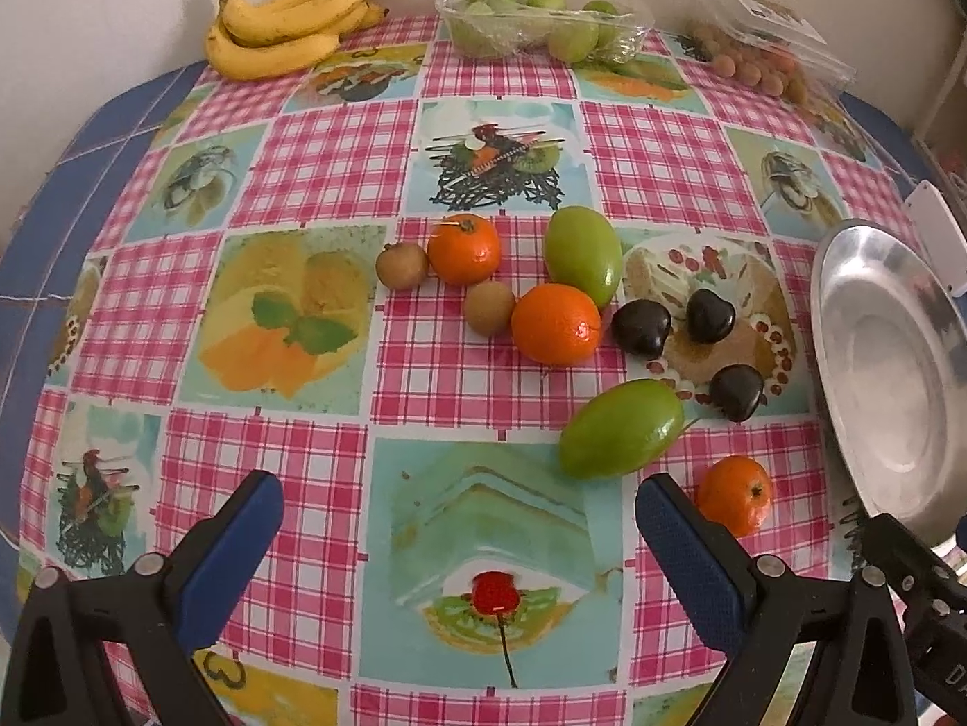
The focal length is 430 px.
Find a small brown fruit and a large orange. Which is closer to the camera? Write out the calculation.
Small brown fruit: at (490, 302), depth: about 19.3 cm
Large orange: at (555, 321), depth: about 17.3 cm
Depths: 17.3 < 19.3
Closer to the camera: large orange
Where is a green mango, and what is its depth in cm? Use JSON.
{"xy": [632, 422], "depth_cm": 15.7}
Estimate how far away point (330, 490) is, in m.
0.182
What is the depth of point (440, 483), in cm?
18.1
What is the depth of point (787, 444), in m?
0.172
